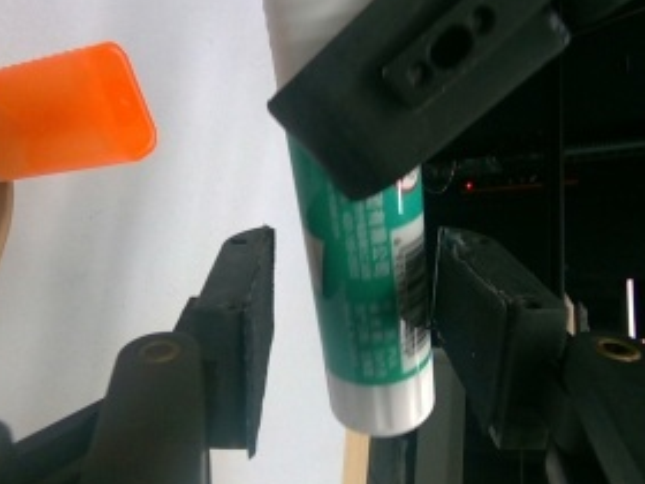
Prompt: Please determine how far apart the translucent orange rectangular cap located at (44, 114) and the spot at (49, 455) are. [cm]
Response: 6.9

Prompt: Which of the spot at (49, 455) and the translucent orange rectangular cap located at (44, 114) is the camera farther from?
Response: translucent orange rectangular cap located at (44, 114)

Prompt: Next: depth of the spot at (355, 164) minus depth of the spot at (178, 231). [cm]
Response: -20.5

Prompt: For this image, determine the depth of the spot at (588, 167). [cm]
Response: 186.5

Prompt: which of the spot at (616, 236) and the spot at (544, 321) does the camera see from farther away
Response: spot at (616, 236)

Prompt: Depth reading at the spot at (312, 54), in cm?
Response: 8.0

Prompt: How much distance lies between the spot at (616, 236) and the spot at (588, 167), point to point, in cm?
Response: 31.9

